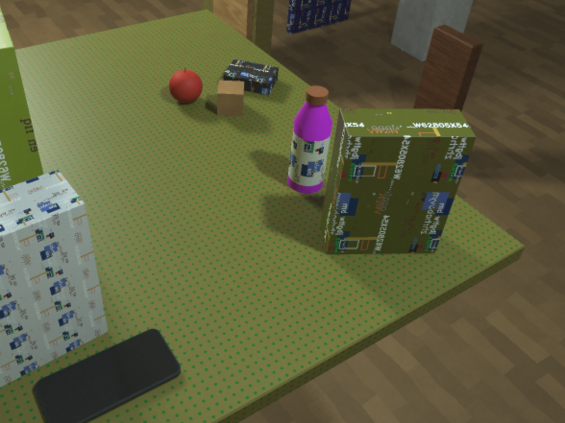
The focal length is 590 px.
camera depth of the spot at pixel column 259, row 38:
2.459 metres.
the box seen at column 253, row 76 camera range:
1.083 metres.
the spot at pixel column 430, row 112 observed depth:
0.715 metres.
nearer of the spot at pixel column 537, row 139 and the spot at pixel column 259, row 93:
The spot at pixel column 259, row 93.
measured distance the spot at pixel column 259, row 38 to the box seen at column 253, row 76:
1.458 metres.
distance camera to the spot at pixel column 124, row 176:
0.880 metres.
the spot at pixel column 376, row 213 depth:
0.751 metres.
